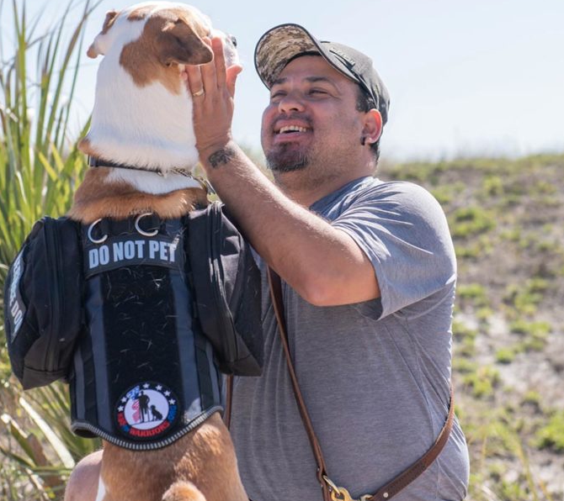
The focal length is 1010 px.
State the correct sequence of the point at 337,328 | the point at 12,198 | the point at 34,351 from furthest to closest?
the point at 12,198
the point at 337,328
the point at 34,351

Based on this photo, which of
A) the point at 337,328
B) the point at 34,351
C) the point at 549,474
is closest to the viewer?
the point at 34,351

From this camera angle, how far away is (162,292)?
94.1 inches

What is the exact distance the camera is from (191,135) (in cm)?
264

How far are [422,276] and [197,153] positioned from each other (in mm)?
737

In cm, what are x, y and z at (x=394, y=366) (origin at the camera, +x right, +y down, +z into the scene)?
(32, 33, 293)

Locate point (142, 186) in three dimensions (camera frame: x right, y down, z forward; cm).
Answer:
(-35, -16, 253)

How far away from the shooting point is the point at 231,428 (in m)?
3.13

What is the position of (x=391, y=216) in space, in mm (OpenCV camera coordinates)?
(312, -98, 2914)

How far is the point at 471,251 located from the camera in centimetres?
1361

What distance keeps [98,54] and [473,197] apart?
41.4 ft

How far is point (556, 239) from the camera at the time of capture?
13.8 meters

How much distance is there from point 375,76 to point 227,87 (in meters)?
0.93

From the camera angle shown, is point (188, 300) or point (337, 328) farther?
point (337, 328)

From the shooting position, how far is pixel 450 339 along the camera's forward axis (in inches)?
122

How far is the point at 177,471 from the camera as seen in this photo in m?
2.25

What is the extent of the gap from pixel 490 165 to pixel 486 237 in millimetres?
2290

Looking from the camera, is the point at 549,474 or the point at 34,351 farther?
the point at 549,474

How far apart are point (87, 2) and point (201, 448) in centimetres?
345

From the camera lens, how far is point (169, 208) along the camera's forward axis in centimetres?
250

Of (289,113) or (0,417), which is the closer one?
(289,113)

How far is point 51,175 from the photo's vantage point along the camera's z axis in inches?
191

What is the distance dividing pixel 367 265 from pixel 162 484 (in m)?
0.85
